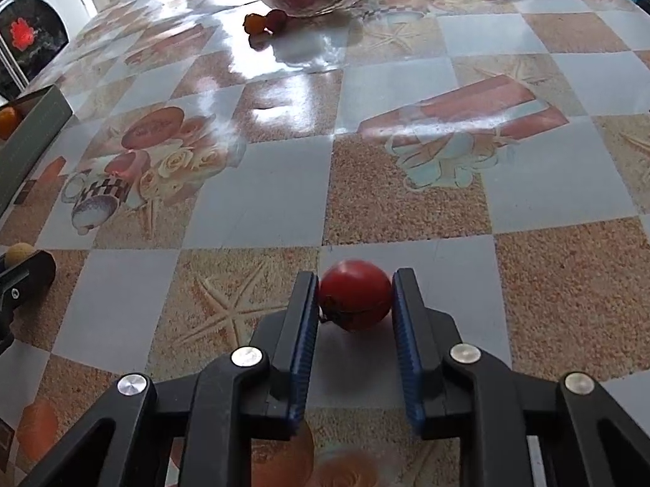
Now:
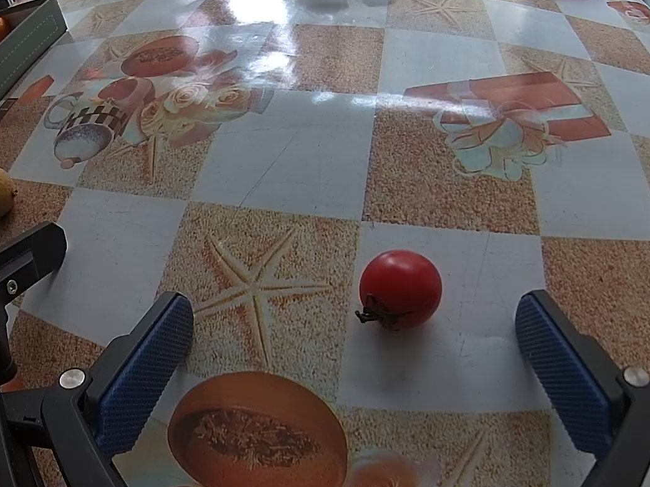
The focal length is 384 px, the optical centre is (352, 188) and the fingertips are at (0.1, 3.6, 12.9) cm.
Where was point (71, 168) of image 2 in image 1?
[86, 234]
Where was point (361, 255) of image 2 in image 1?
[321, 275]
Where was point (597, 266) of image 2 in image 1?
[557, 253]
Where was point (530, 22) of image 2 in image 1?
[483, 30]
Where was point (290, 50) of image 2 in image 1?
[259, 105]
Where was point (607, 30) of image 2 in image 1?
[567, 18]
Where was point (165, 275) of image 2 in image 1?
[163, 312]
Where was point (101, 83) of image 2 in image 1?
[106, 159]
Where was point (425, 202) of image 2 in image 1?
[378, 221]
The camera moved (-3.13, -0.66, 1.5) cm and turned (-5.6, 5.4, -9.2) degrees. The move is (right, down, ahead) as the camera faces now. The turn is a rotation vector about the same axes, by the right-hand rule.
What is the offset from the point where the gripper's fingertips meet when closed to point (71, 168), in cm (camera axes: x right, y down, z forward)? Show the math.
Same point in image 1: (86, 234)
Lens distortion: too large to triangulate
Depth by eye ≈ 14.8 cm
Right of the camera ≈ -13.5 cm
Down from the camera ≈ -1.0 cm
Offset = (right, down, depth) - fingertips = (-13.5, -1.0, 14.8) - (0.1, 3.6, 12.9) = (-13.6, -4.6, 1.9) cm
If I closed now, would that point be between the fingertips? no
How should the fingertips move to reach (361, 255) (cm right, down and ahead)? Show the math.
Same point in image 1: (321, 275)
Lens distortion: small
Without the rotation = (321, 275) rotated by (5.6, -5.4, 9.2) degrees = (275, 228)
Parallax in x = 275 - 361 = -86 px
Pixels from centre = 275 - 352 = -77 px
Depth = (focal length · move right - pixels from centre · move ahead) / parallax = (384 · (-3.13) - (-77) · 1.5) / (-86) = (-1201.92 - (-115.5)) / (-86) = -1086.42 / (-86) = 12.6 cm
Right of the camera = (x - centre x) · depth / focal length = (361 - 352) · 12.6 / 384 = 0.3 cm
Down from the camera = (y - centre y) · depth / focal length = (255 - 188) · 12.6 / 384 = 2.2 cm
Offset = (right, down, depth) - fingertips = (0.3, 2.2, 12.6) - (0.1, 3.6, 12.9) = (0.2, -1.4, -0.3) cm
If I closed now, would that point be between the fingertips? maybe
